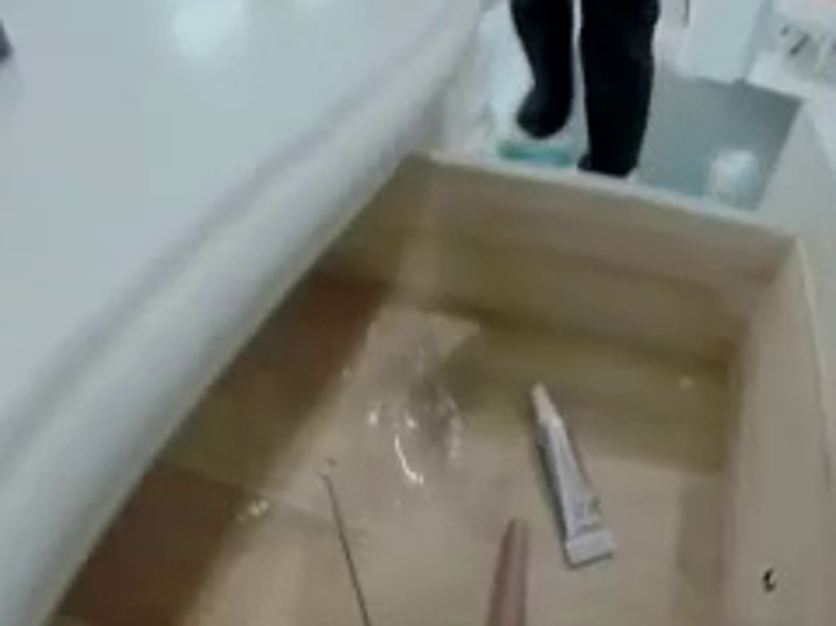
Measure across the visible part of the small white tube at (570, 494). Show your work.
Physical size: about 7.7 cm
Edge pixels: (535, 390), (594, 566)
Size in the image = sqrt((594 - 535)^2 + (566 - 390)^2) = 186 px
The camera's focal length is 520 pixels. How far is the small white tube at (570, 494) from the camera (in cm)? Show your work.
Distance = focal length * physical size / size in the image = 520 * 7.7 / 186 = 21.5 cm
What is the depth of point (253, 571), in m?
0.190
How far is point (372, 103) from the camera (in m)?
0.106
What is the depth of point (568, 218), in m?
0.210
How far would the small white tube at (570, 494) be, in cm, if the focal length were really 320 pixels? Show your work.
Distance = focal length * physical size / size in the image = 320 * 7.7 / 186 = 13.2 cm
